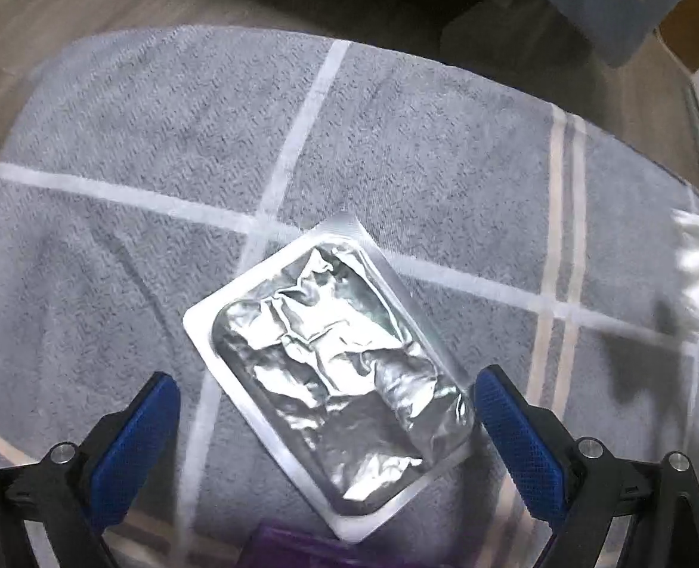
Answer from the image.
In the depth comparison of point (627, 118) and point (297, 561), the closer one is point (297, 561).
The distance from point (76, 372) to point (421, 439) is 12.5 centimeters.
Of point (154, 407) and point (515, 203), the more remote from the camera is point (515, 203).
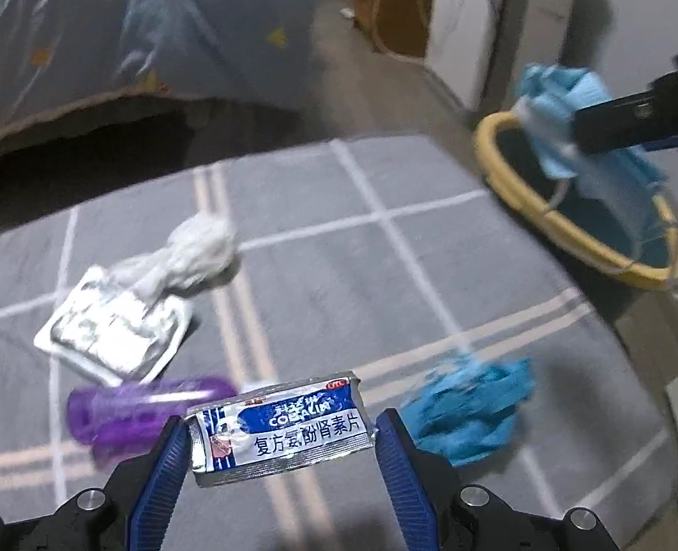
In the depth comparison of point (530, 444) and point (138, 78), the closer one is point (530, 444).
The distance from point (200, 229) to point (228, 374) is 11.1 centimeters.
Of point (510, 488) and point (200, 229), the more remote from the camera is point (200, 229).
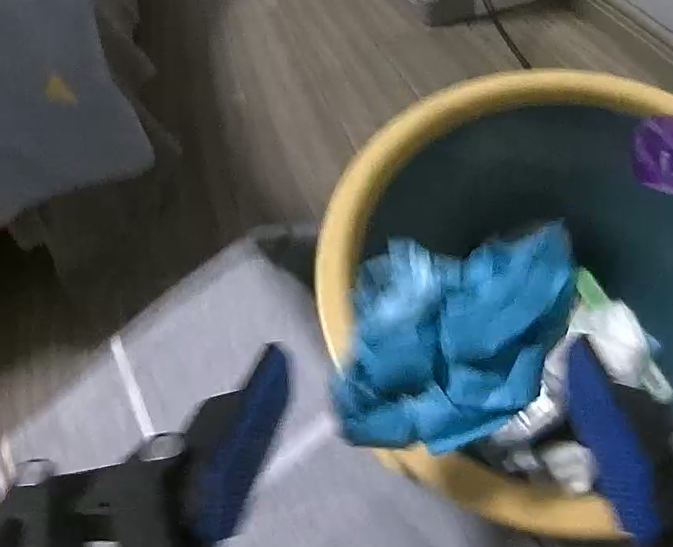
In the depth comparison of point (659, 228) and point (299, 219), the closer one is point (659, 228).
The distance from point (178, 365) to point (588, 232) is 30.4 centimeters.
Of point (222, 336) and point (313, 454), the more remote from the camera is point (222, 336).
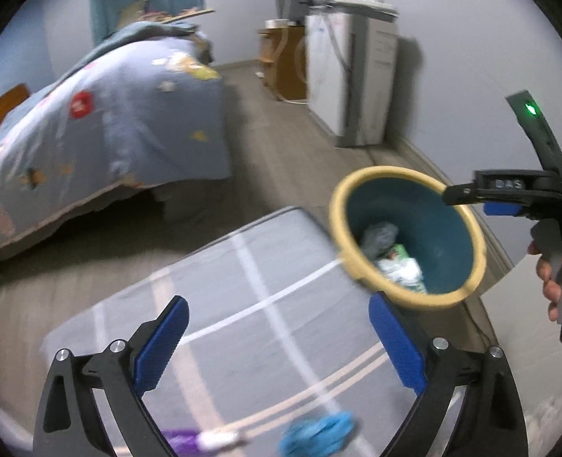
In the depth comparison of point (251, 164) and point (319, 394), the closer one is point (319, 394).
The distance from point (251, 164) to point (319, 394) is 77.5 centimeters.
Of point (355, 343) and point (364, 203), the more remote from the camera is point (364, 203).
